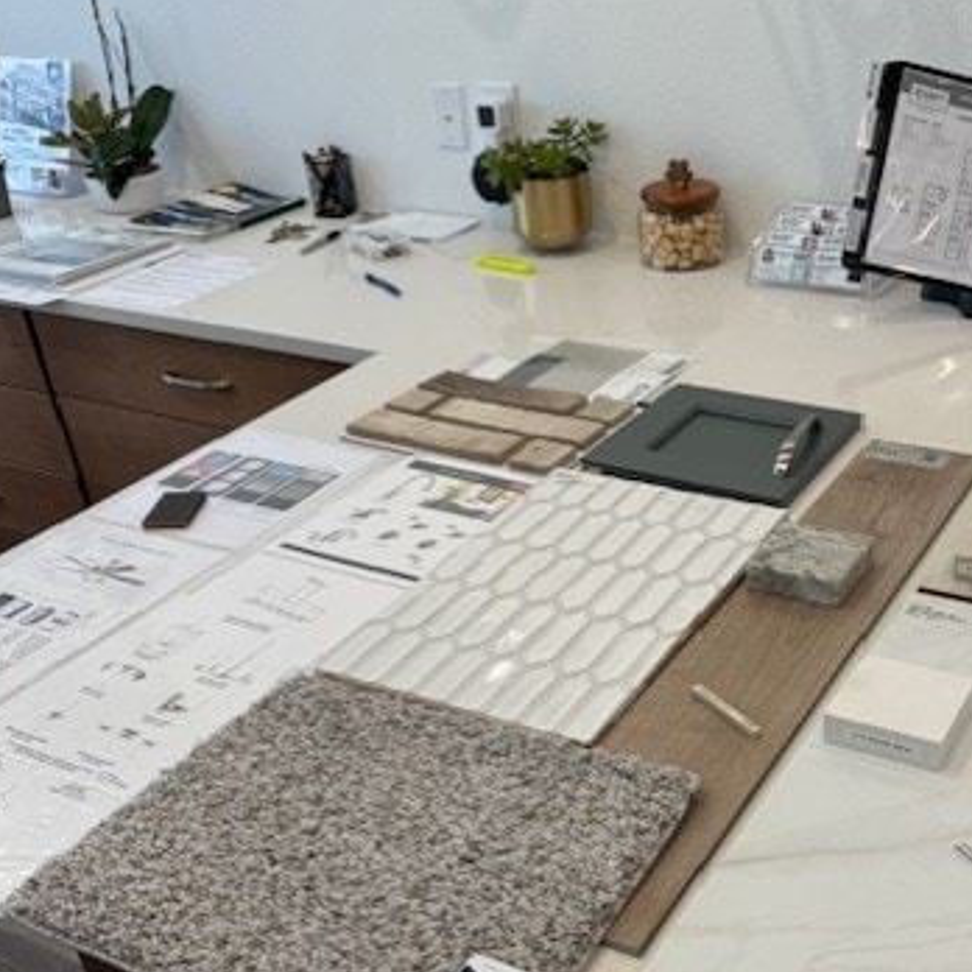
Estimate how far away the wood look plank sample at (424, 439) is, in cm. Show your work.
Edge pixels: (356, 420), (513, 453)
Real size ≈ 17.8 cm
Size in the image = √((513 − 356)² + (453 − 420)²) = 160 px
Focal length ≈ 1230 px
Distance = focal length × real size ÷ size in the image = 1230 × 17.8 ÷ 160 = 136.8 cm
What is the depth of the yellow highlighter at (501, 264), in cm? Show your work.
Edge pixels: (475, 261), (535, 270)
Real size ≈ 9.7 cm
Size in the image = √((535 − 475)² + (270 − 261)²) = 61 px
Distance = focal length × real size ÷ size in the image = 1230 × 9.7 ÷ 61 = 195.6 cm
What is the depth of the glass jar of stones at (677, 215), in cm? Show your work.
Edge pixels: (682, 159), (682, 272)
Real size ≈ 17.4 cm
Size in the image = 272 − 159 = 113 px
Distance = focal length × real size ÷ size in the image = 1230 × 17.4 ÷ 113 = 189.4 cm
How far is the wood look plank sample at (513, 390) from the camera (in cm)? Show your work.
Edge pixels: (426, 380), (585, 406)
Real size ≈ 19.2 cm
Size in the image = √((585 − 426)² + (406 − 380)²) = 161 px
Distance = focal length × real size ÷ size in the image = 1230 × 19.2 ÷ 161 = 146.7 cm
